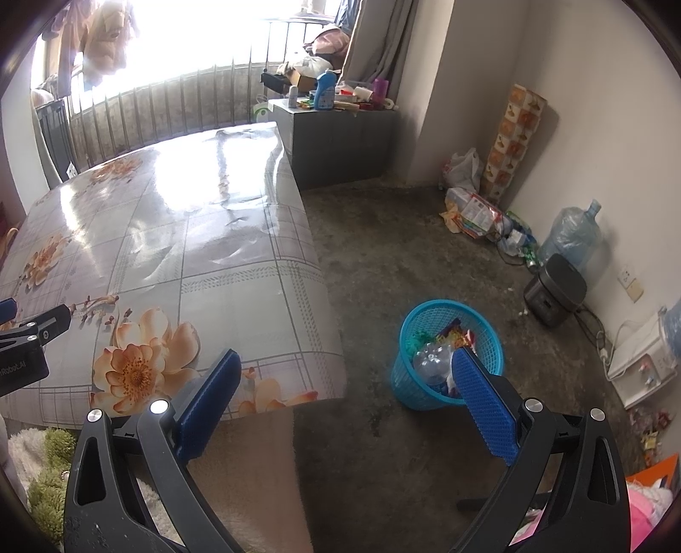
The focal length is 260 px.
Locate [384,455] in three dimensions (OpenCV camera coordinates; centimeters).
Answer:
(8.9, 43.7, 53.9)

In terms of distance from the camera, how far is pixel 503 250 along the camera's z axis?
112.7cm

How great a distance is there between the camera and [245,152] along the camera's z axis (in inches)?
16.40

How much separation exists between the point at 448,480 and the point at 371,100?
5.012ft

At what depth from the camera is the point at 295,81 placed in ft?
4.309

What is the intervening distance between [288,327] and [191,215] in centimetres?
20.8

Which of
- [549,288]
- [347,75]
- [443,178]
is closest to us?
[549,288]

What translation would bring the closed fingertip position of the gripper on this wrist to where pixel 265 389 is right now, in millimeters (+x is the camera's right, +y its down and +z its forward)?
(-62, 44, 44)

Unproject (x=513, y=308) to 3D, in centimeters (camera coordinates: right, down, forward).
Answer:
(67.4, 11.7, 91.1)

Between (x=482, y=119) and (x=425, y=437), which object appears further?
(x=482, y=119)

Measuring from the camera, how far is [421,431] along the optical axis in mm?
587

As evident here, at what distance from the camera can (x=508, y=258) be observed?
1.108m

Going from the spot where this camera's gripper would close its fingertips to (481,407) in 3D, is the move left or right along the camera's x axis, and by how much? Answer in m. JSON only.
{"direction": "right", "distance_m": 0.048}

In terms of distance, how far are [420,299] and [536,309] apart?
20.63 inches

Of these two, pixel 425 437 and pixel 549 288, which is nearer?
pixel 425 437

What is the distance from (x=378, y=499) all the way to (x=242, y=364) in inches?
22.12

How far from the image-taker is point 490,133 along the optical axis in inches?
49.85

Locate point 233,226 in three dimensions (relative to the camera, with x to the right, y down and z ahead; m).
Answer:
(-0.135, -0.061, 0.281)

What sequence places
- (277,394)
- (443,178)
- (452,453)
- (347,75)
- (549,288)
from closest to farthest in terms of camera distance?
(277,394) < (452,453) < (549,288) < (347,75) < (443,178)

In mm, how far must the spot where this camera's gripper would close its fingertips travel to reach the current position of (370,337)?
646

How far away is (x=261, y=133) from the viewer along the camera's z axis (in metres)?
0.472

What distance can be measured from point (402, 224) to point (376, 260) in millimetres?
288

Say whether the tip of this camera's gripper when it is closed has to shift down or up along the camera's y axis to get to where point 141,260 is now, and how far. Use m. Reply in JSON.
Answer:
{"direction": "up", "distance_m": 0.057}

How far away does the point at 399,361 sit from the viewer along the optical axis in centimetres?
57.3

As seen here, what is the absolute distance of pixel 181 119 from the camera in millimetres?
1642

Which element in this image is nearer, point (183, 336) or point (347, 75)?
point (183, 336)

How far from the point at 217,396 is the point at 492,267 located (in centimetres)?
119.5
